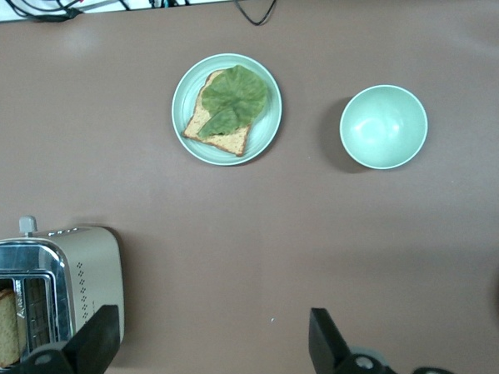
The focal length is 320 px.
lateral correction for the toaster at pixel x=62, y=272: left
horizontal and vertical end effector correction for the bread slice at pixel x=233, y=143 (millimetres): right by 7; up by 132
the toaster at pixel x=62, y=272 forward offset from the fingertips along the gripper's axis (millimetres): 297
depth reading for the bread slice at pixel x=233, y=143 (millimetres): 578
